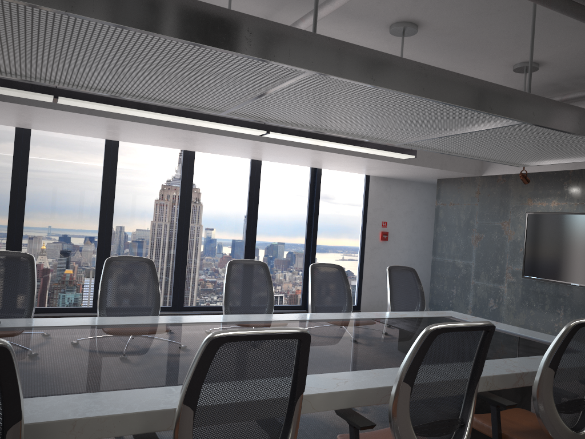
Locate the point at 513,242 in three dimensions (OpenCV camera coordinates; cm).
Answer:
(330, 34, 756)

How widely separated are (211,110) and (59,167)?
170 inches

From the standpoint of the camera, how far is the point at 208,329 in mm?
3544

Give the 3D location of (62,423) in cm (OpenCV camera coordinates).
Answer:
(-83, 74, 183)

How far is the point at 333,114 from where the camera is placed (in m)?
3.55

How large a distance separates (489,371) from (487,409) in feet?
3.36

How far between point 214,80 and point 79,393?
70.2 inches

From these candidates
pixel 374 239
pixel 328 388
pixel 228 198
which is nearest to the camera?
pixel 328 388

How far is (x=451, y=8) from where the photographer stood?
4.08 metres

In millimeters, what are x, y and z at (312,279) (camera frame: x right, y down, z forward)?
(196, 576, 4884)

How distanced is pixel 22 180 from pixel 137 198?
5.06 ft

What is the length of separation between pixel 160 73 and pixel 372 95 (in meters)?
1.23

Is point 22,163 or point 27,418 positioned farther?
point 22,163

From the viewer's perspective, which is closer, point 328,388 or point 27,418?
point 27,418

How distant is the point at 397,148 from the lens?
19.8 ft

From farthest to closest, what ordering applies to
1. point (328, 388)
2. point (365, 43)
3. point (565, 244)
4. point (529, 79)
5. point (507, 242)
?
1. point (507, 242)
2. point (565, 244)
3. point (365, 43)
4. point (529, 79)
5. point (328, 388)

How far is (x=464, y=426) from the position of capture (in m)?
2.32

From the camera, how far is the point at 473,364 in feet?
7.68

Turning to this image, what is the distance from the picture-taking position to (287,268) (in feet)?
28.9

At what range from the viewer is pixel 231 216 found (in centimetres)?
829

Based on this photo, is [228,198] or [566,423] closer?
[566,423]

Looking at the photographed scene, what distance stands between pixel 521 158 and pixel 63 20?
4.16 meters

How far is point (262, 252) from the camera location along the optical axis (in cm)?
856
